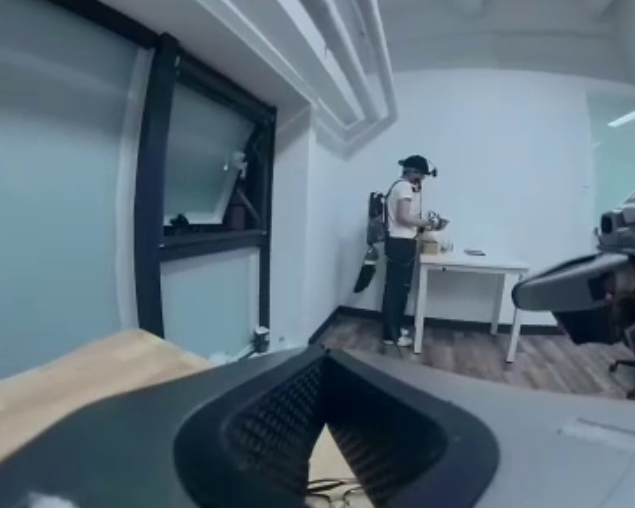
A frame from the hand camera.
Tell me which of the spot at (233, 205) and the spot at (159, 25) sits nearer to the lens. The spot at (159, 25).
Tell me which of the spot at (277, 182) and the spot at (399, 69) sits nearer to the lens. The spot at (277, 182).
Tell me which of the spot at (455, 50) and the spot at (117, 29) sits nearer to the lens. The spot at (117, 29).
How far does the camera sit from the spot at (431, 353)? Maybe 2.10 m.
